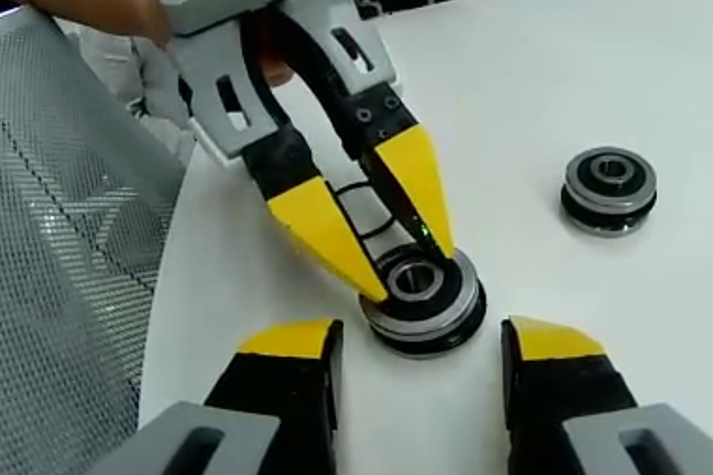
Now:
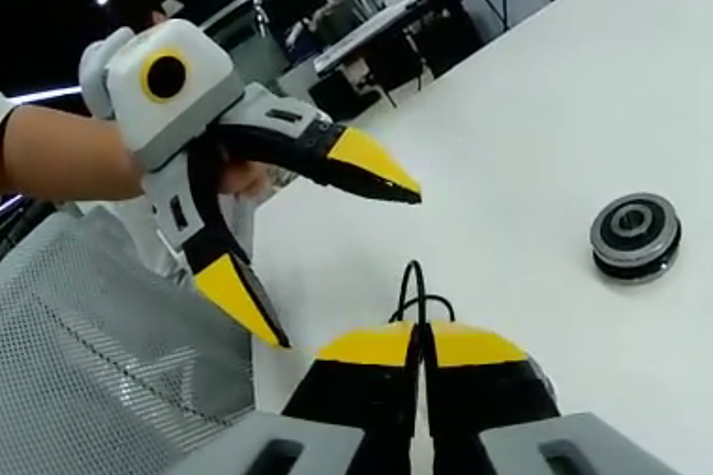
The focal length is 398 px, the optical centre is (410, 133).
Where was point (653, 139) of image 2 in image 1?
[646, 117]
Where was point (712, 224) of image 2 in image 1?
[684, 208]
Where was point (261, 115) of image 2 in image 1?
moved
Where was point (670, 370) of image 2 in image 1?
[614, 328]
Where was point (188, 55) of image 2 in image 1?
moved
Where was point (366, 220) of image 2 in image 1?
hidden
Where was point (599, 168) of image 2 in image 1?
[587, 121]
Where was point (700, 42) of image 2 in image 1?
out of view
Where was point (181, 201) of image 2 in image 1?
moved
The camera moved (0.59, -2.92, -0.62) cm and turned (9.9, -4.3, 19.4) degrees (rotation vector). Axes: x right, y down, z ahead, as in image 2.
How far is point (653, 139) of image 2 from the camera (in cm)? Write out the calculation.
Match in image 1: (646, 117)
Lens distortion: too large to triangulate
Depth ~ 21.5 cm
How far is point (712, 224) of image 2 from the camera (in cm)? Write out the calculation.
Match in image 1: (684, 208)
Lens distortion: too large to triangulate
Depth ~ 14.1 cm
